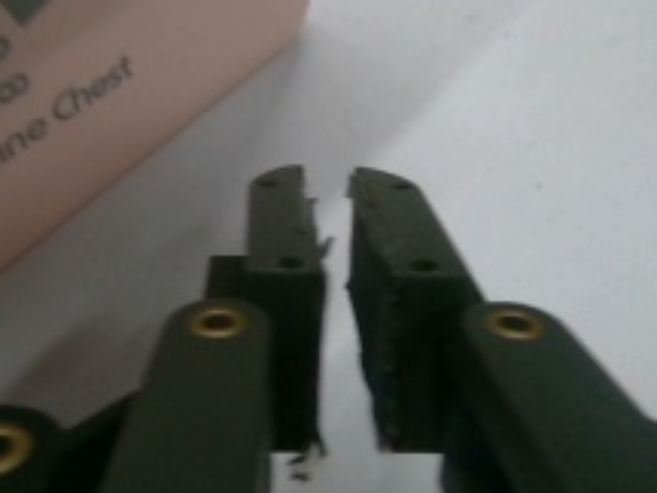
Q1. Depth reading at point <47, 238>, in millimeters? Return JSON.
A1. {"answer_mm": 150}

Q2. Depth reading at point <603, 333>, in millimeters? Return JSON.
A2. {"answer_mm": 151}

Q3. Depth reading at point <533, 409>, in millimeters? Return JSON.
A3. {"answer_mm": 62}

